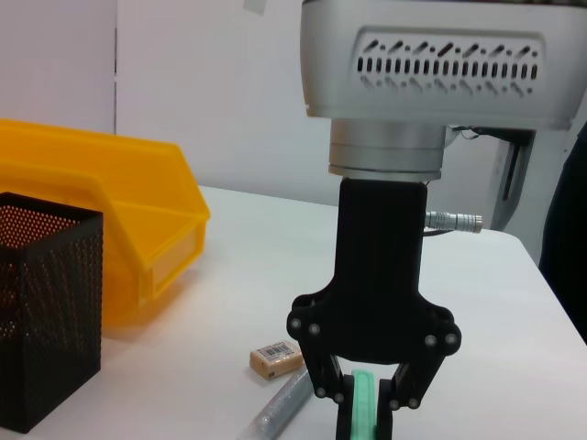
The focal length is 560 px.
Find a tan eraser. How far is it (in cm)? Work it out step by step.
Position in the image: (276, 357)
Edge pixels: (270, 344), (280, 375)
Span in the image = √((280 − 270)² + (375 − 344)²) = 33 px
Physical span ≈ 2.3 cm
Depth = focal length × physical span ÷ span in the image = 560 × 2.3 ÷ 33 = 39.0 cm
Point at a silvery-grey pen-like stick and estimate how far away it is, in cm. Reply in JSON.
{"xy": [280, 413], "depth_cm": 32.8}
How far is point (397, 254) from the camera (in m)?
0.232
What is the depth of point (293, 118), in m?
0.816
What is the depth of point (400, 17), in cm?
19.0
